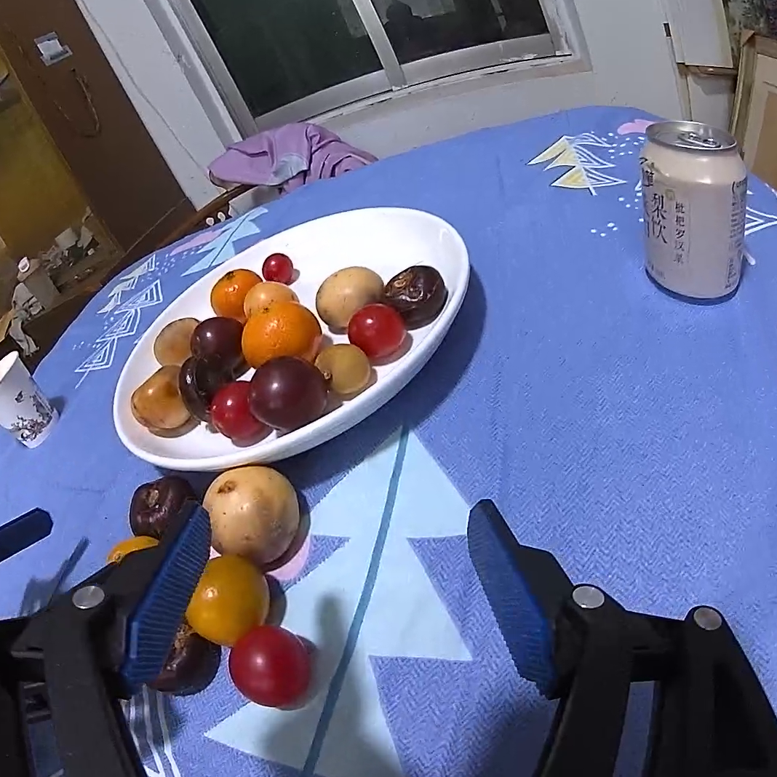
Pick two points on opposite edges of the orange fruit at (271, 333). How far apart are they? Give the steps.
Actual size ~ 4.6 cm
Edge pixels: (242, 337), (320, 329)
Size in the image = sqrt((320 - 242)**2 + (337 - 329)**2) = 78 px
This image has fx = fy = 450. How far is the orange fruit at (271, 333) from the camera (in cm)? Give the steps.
Distance from the camera = focal length * actual size / size in the image = 450 * 4.6 / 78 = 26.5 cm
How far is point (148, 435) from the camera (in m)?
0.267
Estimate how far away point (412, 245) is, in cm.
30.7
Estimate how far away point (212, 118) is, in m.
1.237
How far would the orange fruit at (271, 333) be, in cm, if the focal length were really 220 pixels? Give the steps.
Distance from the camera = focal length * actual size / size in the image = 220 * 4.6 / 78 = 13.0 cm
